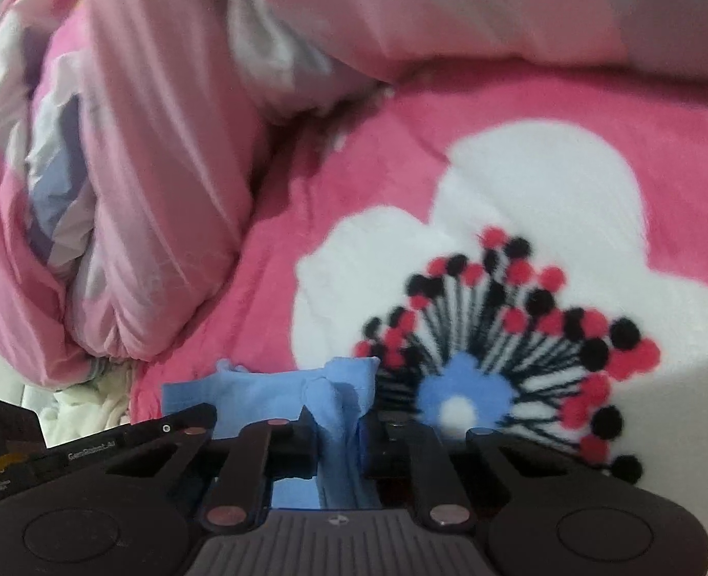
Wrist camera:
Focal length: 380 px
Q1. What's the z-distance of point x=315, y=274 from the camera?
a) 23 in b) 14 in c) 8 in d) 38 in
A1. c

Q2. Length of the straight line joining point x=354, y=186 and point x=200, y=226?
a) 9 in b) 5 in
A2. b

Q3. Based on this photo, what's the distance between point x=315, y=274 and point x=114, y=355?
a) 14 in b) 61 in c) 6 in d) 29 in
A3. a

Q4. How far away does point x=243, y=61 sit from the point where this was shot?
a) 7 in b) 5 in
A4. a

